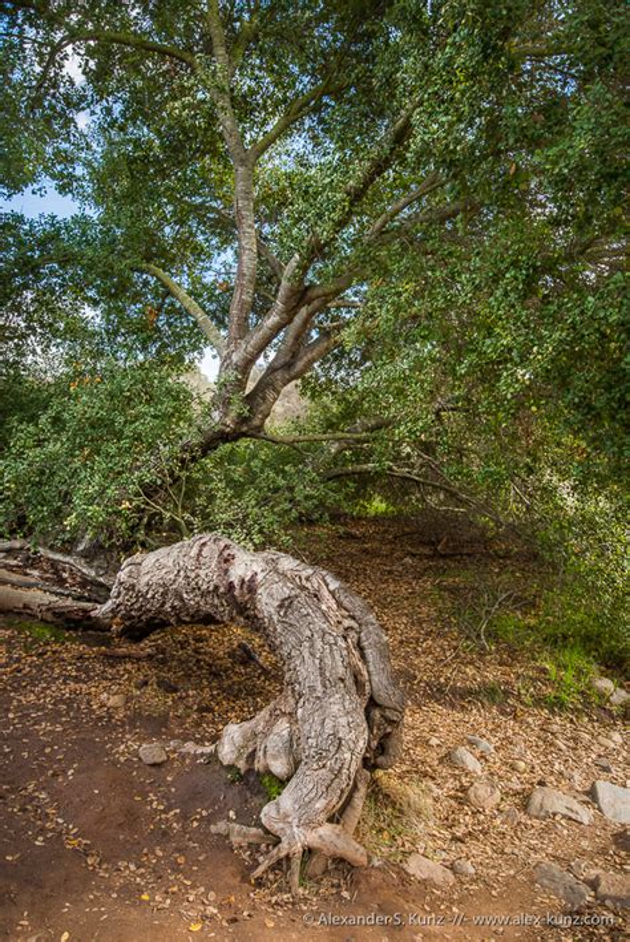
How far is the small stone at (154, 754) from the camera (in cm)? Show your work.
Endpoints: (138, 754), (167, 754)
True span ≈ 19.2 cm
Span in pixels = 167 - 138 = 29 px
Focal length ≈ 560 px
Depth = focal length · true span / span in pixels = 560 · 19.2 / 29 = 370.8 cm
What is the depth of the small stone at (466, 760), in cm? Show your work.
Endpoints: (454, 749), (480, 775)
True span ≈ 27.7 cm
Span in pixels = √((480 - 454)² + (775 - 749)²) = 37 px
Depth = focal length · true span / span in pixels = 560 · 27.7 / 37 = 419.2 cm
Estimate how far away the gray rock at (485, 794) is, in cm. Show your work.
Endpoints: (466, 796), (501, 796)
True span ≈ 23.7 cm
Span in pixels = 501 - 466 = 35 px
Depth = focal length · true span / span in pixels = 560 · 23.7 / 35 = 379.2 cm
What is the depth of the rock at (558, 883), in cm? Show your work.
Endpoints: (535, 866), (586, 902)
True span ≈ 33.6 cm
Span in pixels = √((586 - 535)² + (902 - 866)²) = 62 px
Depth = focal length · true span / span in pixels = 560 · 33.6 / 62 = 303.5 cm
